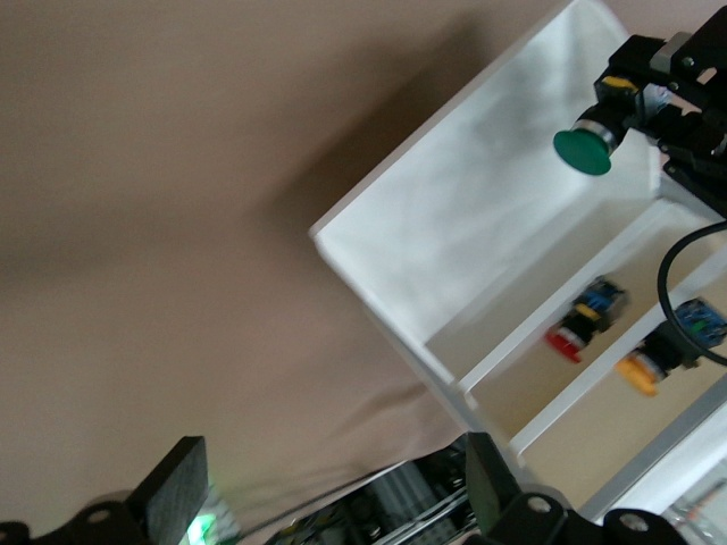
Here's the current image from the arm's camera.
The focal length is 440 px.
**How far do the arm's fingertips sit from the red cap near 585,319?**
30.3 centimetres from the fingertips.

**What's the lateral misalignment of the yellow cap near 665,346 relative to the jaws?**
Something like 24.0 centimetres to the right.

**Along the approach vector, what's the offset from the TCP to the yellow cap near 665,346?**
17.3 centimetres more.

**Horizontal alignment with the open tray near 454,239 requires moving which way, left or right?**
From what I can see, right.

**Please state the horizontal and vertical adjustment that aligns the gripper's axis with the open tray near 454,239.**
Move 8.9 centimetres to the right and 7.6 centimetres up.

